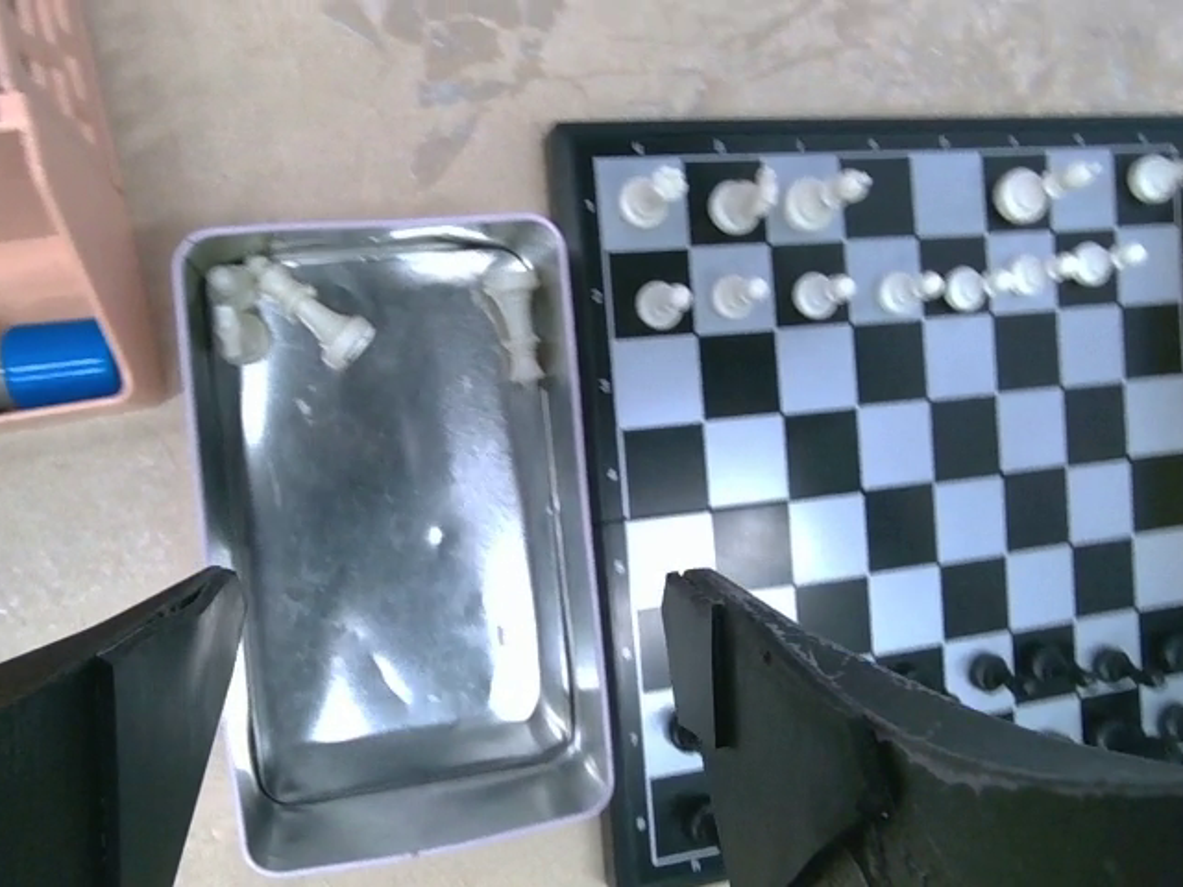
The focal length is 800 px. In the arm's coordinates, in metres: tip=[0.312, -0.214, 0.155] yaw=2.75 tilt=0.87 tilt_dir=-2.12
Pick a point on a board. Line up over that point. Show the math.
Board: pixel (932, 472)
Spot straight below the gripper: (407, 531)
Error right in the picture ≈ 0.203 m
Error up in the picture ≈ 0.023 m
Picture right, in the arm's axes = (cos(yaw), sin(yaw)) = (cos(2.75), sin(2.75)) = (-0.924, 0.382)
Picture up, in the arm's axes = (-sin(yaw), cos(yaw)) = (-0.382, -0.924)
Move = error right × picture right + error up × picture up = 0.203 × (-0.924, 0.382) + 0.023 × (-0.382, -0.924) = (-0.196, 0.056) m
New position = tip + move = (0.312, -0.214) + (-0.196, 0.056) = (0.116, -0.158) m
Length of the move = √((-0.196)² + 0.056²) = 0.204 m
Lined up before moving (within 0.02 m)? 0.204 ≥ 0.02, so no
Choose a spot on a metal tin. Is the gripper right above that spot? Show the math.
Metal tin: pixel (392, 479)
Spot straight below the gripper: (407, 531)
Error right in the picture ≈ -0.005 m
Error up in the picture ≈ 0.018 m
Picture right, in the arm's axes = (cos(yaw), sin(yaw)) = (cos(2.75), sin(2.75)) = (-0.924, 0.382)
Picture up, in the arm's axes = (-sin(yaw), cos(yaw)) = (-0.382, -0.924)
Move = error right × picture right + error up × picture up = -0.005 × (-0.924, 0.382) + 0.018 × (-0.382, -0.924) = (-0.002, -0.019) m
New position = tip + move = (0.312, -0.214) + (-0.002, -0.019) = (0.310, -0.233) m
Length of the move = √((-0.002)² + (-0.019)²) = 0.019 m
Lined up (within 0.02 m)? 0.019 < 0.02, so yes
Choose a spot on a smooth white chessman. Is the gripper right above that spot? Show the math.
Smooth white chessman: pixel (658, 189)
Spot straight below the gripper: (407, 531)
Error right in the picture ≈ 0.084 m
Error up in the picture ≈ 0.120 m
Picture right, in the arm's axes = (cos(yaw), sin(yaw)) = (cos(2.75), sin(2.75)) = (-0.924, 0.382)
Picture up, in the arm's axes = (-sin(yaw), cos(yaw)) = (-0.382, -0.924)
Move = error right × picture right + error up × picture up = 0.084 × (-0.924, 0.382) + 0.120 × (-0.382, -0.924) = (-0.123, -0.079) m
New position = tip + move = (0.312, -0.214) + (-0.123, -0.079) = (0.189, -0.293) m
Length of the move = √((-0.123)² + (-0.079)²) = 0.146 m
Lined up (within 0.02 m)? 0.146 ≥ 0.02, so no
